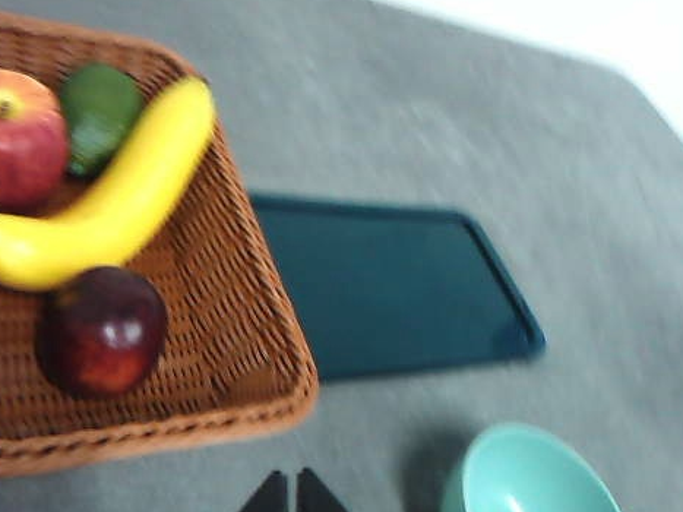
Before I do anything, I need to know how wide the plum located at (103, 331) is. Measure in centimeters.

Roughly 6.0 centimeters

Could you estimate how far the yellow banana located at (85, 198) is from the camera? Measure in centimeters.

Roughly 37.2 centimeters

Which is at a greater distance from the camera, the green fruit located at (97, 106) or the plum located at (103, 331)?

The green fruit

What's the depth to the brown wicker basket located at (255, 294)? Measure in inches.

Roughly 14.9 inches

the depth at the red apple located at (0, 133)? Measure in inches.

Roughly 13.1 inches

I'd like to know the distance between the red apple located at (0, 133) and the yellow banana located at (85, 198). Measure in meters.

Roughly 0.055 meters

